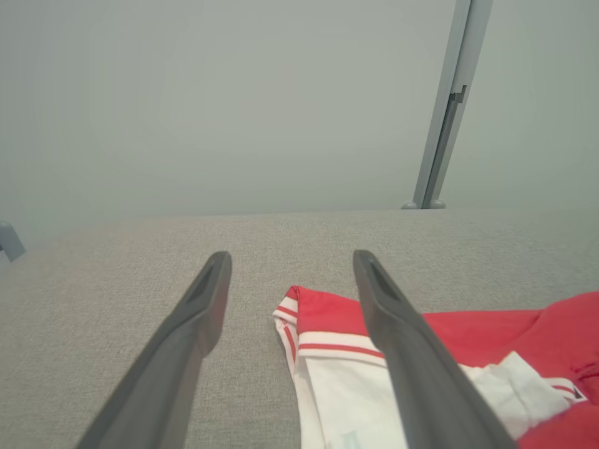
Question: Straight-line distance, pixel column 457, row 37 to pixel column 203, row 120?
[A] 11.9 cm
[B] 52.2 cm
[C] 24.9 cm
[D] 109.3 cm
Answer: B

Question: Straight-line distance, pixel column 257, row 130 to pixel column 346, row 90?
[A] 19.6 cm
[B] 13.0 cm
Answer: A

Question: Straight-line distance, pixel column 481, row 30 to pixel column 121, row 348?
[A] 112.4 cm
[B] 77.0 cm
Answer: B

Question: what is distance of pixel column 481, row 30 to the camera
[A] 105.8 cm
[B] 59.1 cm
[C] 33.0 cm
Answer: B

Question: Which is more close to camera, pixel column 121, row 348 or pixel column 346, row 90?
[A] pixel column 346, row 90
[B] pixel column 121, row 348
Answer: B

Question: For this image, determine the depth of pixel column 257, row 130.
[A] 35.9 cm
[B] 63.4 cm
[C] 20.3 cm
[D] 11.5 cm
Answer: B

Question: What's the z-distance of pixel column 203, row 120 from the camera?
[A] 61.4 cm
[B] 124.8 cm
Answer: A

